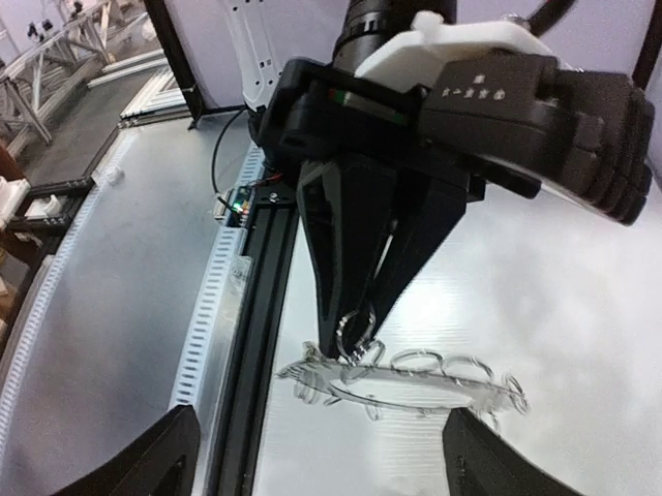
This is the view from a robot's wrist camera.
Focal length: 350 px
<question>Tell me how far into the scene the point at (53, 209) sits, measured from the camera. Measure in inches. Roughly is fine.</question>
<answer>It's 26 inches away.</answer>
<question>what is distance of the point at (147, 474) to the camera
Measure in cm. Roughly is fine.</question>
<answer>6 centimeters or so.</answer>
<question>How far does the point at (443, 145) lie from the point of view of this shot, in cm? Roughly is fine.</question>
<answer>Depth: 8 centimeters.</answer>
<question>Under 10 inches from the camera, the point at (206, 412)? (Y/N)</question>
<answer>N</answer>
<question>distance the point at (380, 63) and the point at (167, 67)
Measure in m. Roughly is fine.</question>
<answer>I'd say 1.17 meters.</answer>
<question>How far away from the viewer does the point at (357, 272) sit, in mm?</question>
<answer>118 millimeters from the camera.</answer>
